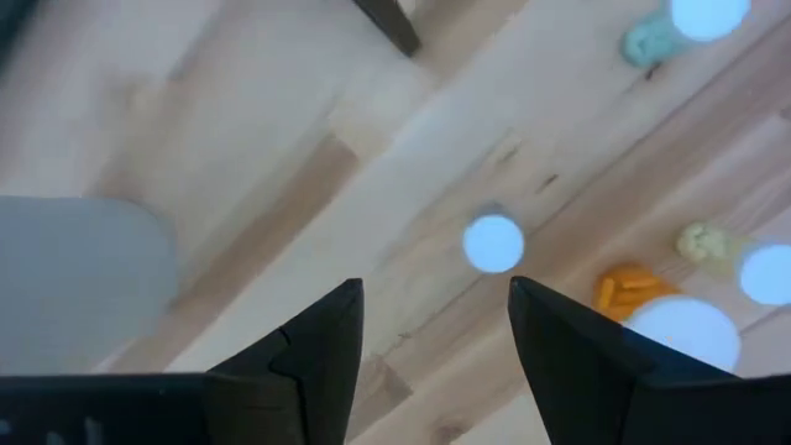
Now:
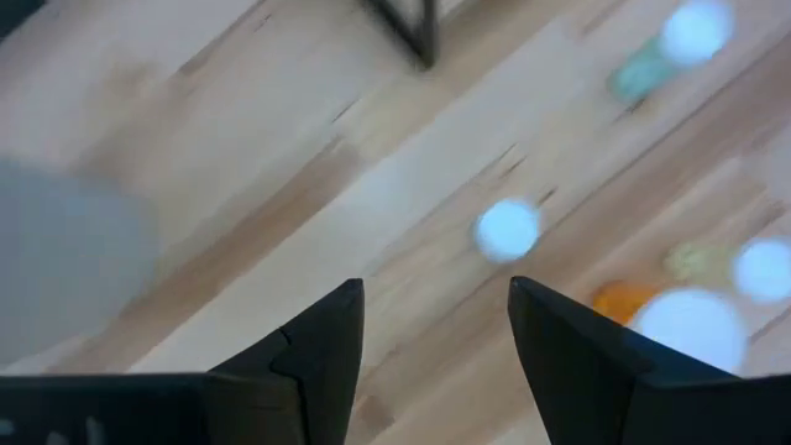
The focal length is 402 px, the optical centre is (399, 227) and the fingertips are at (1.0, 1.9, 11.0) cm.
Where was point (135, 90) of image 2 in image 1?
[133, 102]
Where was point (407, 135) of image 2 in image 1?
[398, 127]
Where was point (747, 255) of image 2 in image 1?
[753, 254]
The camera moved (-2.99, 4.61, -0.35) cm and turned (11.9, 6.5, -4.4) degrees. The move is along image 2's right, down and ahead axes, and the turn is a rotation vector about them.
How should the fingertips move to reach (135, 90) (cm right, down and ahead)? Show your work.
In image 1: (133, 102)
Lens distortion: small
Without the rotation = (133, 102) rotated by (-11.9, -6.5, 4.4) degrees = (85, 161)
Parallax in y = 161 − 90 = 71 px
Pixels from centre = 161 − 227 = -66 px
Depth = (focal length × move down − pixels from centre × move ahead) ÷ parallax = (402 × 4.61 − (-66) × (-0.35)) ÷ 71 = (1853.22 − 23.1) ÷ 71 = 1830.12 ÷ 71 = 25.8 cm
Right of the camera ≈ -17.2 cm
Down from the camera ≈ -8.9 cm
From the fingertips = (right, down, depth) − fingertips = (-17.2, -8.9, 25.8) − (1.0, 1.9, 11.0) = (-18.2, -10.8, 14.8) cm
Between the fingers? no
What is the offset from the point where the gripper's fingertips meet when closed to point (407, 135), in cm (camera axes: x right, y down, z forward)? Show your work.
In image 1: (398, 127)
Lens distortion: small
Without the rotation = (398, 127) rotated by (-11.9, -6.5, 4.4) degrees = (357, 211)
Parallax in y = 211 − 135 = 76 px
Pixels from centre = 211 − 227 = -16 px
Depth = (focal length × move down − pixels from centre × move ahead) ÷ parallax = (402 × 4.61 − (-16) × (-0.35)) ÷ 76 = (1853.22 − 5.6) ÷ 76 = 1847.62 ÷ 76 = 24.3 cm
Right of the camera = (x − centre x) × depth ÷ focal length = (407 − 399) × 24.3 ÷ 402 = 0.5 cm
Down from the camera = (y − centre y) × depth ÷ focal length = (135 − 227) × 24.3 ÷ 402 = -5.6 cm
From the fingertips = (right, down, depth) − fingertips = (0.5, -5.6, 24.3) − (1.0, 1.9, 11.0) = (-0.5, -7.5, 13.3) cm
Between the fingers? no
